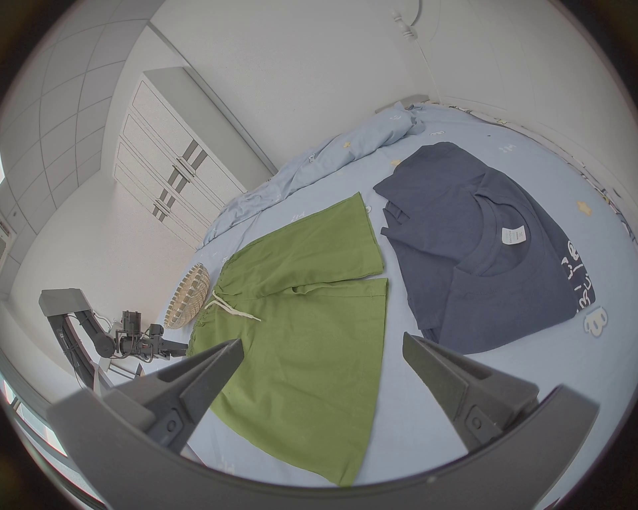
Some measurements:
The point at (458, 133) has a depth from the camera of 14.1 in.
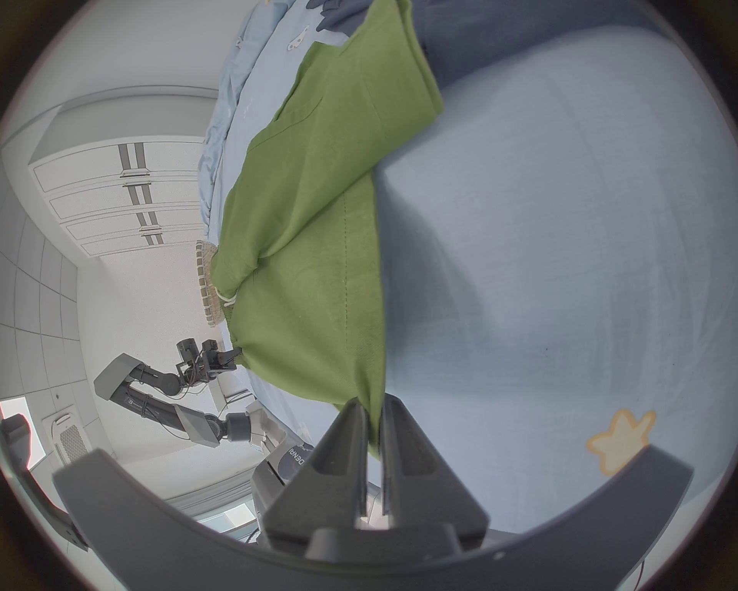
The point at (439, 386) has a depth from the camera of 3.7 in.
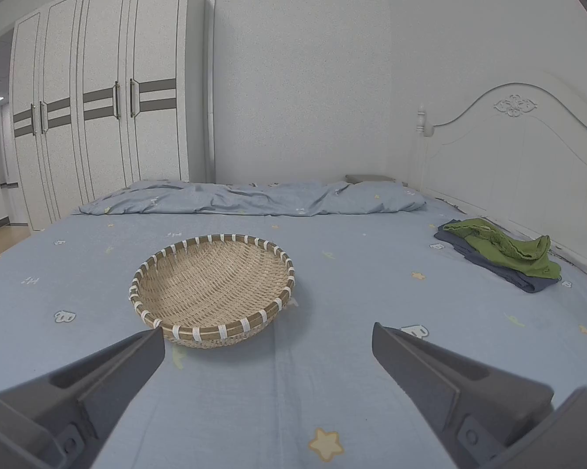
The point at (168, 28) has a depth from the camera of 35.3 in.
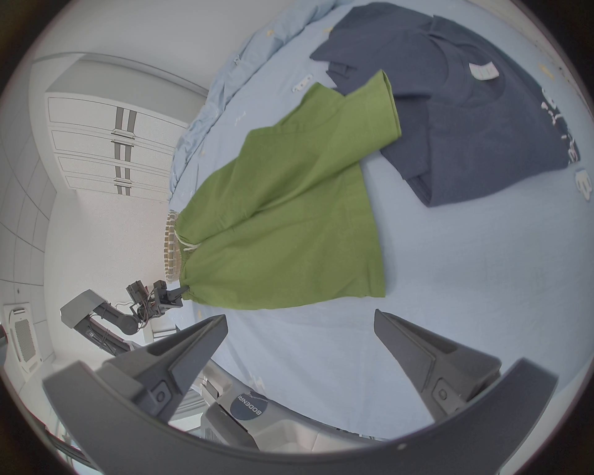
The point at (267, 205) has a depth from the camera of 9.2 in.
